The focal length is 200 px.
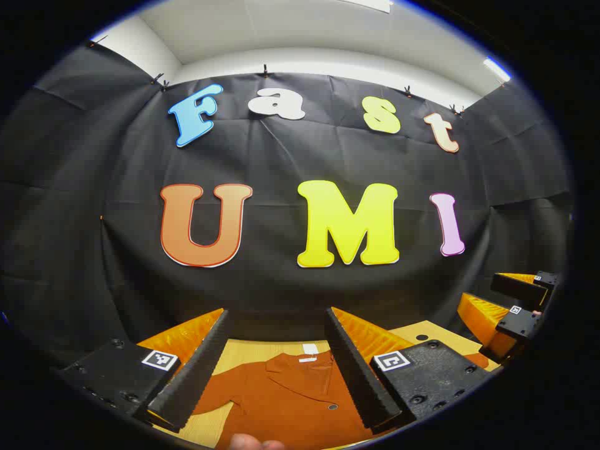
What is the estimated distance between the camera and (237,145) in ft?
2.062

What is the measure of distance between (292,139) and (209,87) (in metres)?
0.544

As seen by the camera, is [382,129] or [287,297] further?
[382,129]

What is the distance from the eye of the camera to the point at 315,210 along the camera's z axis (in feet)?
2.001

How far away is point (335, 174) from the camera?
641 mm

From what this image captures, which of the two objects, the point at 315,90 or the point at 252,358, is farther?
the point at 315,90

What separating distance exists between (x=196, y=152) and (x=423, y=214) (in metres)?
0.872

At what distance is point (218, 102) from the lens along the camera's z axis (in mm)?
641

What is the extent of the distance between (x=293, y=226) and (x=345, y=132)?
1.493 ft

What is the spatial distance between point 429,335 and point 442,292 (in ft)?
0.729

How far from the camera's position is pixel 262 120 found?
25.23 inches

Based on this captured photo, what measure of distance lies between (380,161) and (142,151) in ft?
3.067

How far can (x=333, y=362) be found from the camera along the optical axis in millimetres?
461

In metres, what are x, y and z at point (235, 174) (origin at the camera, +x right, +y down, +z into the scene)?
(-0.209, -0.194, 0.619)

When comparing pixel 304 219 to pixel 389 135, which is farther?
pixel 389 135

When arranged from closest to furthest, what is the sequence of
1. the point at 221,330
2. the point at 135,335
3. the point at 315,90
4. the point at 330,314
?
the point at 221,330, the point at 330,314, the point at 135,335, the point at 315,90

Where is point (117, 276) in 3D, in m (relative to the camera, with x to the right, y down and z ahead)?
(-0.685, 0.220, 0.491)

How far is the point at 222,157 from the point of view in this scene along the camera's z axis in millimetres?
620

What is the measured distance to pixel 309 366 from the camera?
44.7cm

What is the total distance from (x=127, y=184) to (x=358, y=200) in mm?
858

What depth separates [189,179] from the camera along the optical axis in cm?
59.8

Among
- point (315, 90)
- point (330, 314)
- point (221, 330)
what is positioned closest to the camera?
point (221, 330)

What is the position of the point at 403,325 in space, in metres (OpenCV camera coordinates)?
(0.441, 0.462, 0.649)
